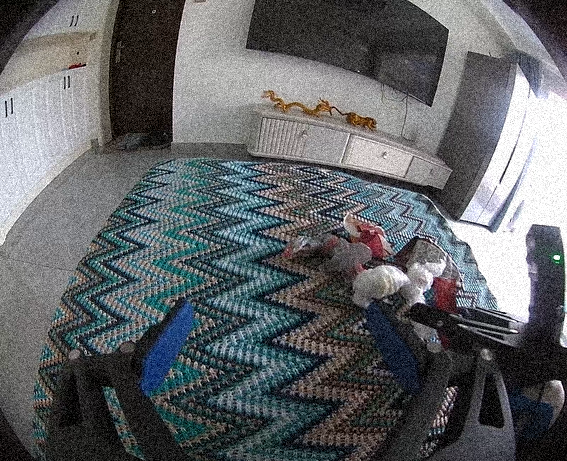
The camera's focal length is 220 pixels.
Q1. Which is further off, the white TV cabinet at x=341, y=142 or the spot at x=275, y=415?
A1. The white TV cabinet at x=341, y=142.

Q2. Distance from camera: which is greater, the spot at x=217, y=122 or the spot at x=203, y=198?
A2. The spot at x=217, y=122.

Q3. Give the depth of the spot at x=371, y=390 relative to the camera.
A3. Around 133 millimetres.

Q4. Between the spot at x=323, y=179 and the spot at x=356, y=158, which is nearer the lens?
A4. The spot at x=323, y=179.

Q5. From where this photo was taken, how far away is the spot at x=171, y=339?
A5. Around 80 millimetres.

